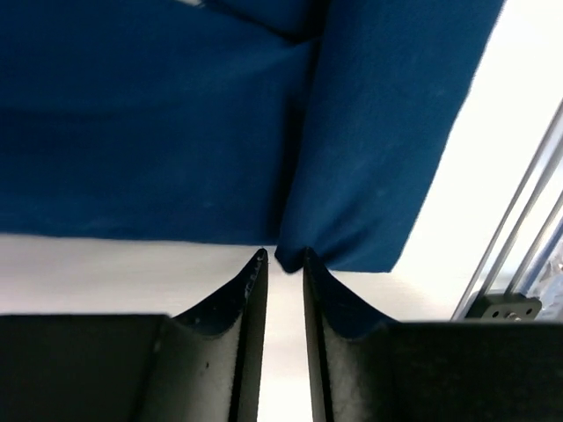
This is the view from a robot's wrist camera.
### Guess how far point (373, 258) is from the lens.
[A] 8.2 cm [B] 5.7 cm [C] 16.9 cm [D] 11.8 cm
[C] 16.9 cm

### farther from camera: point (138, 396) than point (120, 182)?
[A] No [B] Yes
[A] No

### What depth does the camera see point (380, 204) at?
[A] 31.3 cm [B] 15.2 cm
[B] 15.2 cm

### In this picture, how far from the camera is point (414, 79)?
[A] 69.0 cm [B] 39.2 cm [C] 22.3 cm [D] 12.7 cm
[D] 12.7 cm

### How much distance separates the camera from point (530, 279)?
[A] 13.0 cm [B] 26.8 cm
[B] 26.8 cm

